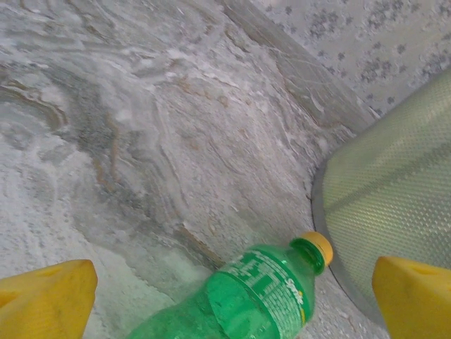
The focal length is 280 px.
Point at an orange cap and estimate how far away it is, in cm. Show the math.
Location: (315, 238)
Endpoints: (308, 231), (332, 259)
Apparent size = sqrt((332 - 308)**2 + (259 - 231)**2) = 37 px
True size ~ 2.7 cm
Distance from the camera = focal length * true size / apparent size = 280 * 2.7 / 37 = 20.4 cm
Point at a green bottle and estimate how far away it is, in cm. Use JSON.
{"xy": [258, 296], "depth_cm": 15.2}
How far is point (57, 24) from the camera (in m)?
0.246
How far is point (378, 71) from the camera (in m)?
0.455
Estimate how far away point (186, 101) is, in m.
0.275
